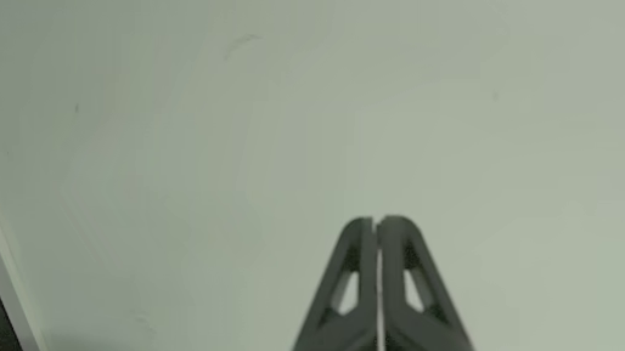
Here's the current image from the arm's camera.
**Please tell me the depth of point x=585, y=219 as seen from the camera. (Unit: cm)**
That's 62.8 cm.

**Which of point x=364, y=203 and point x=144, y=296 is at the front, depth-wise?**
The nearer one is point x=364, y=203.

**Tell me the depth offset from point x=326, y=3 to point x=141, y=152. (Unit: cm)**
by 9.9 cm

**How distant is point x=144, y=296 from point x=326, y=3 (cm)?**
That's roughly 42.8 cm.

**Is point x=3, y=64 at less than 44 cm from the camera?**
No.

